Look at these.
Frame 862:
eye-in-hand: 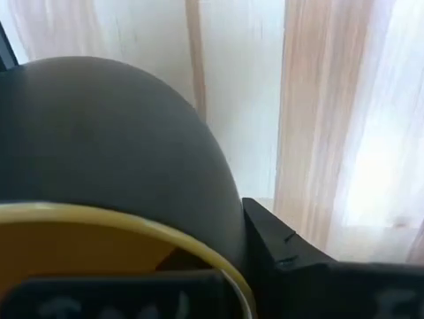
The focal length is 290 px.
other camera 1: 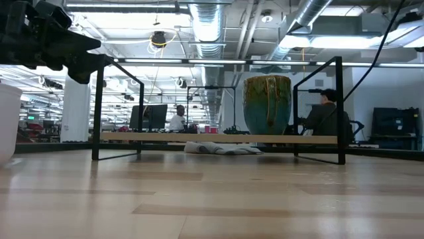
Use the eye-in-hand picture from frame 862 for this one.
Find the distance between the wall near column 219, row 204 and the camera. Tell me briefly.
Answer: Somewhere near 7.4cm.
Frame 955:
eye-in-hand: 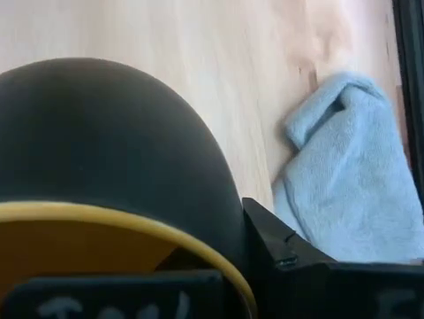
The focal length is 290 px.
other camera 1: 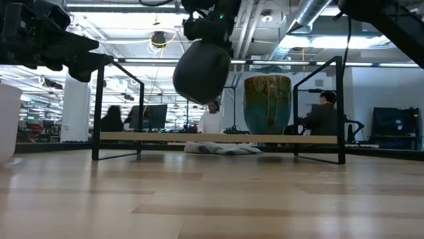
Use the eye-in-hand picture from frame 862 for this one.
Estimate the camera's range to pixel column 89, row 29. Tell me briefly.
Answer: Roughly 14.2cm.
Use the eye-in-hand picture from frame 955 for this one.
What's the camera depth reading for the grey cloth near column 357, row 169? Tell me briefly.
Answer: 30.0cm, roughly.
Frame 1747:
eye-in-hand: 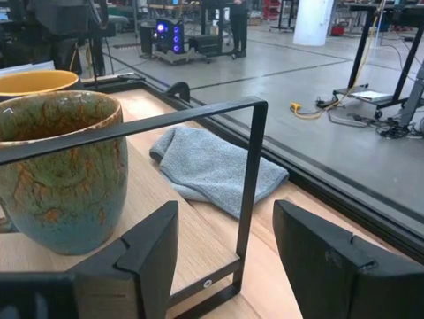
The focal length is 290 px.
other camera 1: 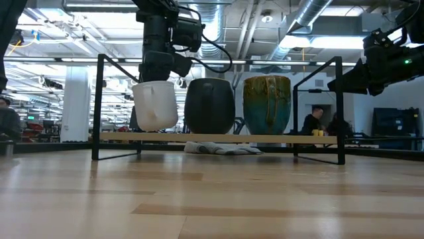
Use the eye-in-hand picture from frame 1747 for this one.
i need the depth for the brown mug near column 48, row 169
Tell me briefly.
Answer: Close to 16.7cm.
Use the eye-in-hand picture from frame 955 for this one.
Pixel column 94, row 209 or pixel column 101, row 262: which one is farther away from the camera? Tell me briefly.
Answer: pixel column 101, row 262
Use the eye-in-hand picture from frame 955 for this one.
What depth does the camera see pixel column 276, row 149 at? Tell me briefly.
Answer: Estimated at 29.9cm.
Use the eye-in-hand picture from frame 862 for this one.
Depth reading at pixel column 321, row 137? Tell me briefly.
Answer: Roughly 16.0cm.
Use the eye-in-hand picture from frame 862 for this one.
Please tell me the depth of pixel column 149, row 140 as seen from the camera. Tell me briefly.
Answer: I'd say 7.0cm.
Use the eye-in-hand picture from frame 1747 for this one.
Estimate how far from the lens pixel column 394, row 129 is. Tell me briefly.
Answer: Depth: 274.2cm.
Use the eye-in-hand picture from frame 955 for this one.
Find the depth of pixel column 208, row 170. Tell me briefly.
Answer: 7.8cm.
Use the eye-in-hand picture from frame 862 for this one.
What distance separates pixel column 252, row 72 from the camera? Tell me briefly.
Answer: That's 14.6cm.
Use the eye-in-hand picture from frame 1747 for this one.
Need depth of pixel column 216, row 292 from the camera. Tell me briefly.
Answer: Looks like 25.0cm.
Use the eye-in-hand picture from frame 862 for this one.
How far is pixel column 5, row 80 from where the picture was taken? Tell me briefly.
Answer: 7.7cm from the camera.
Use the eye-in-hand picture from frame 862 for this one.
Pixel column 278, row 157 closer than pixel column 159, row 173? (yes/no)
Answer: no
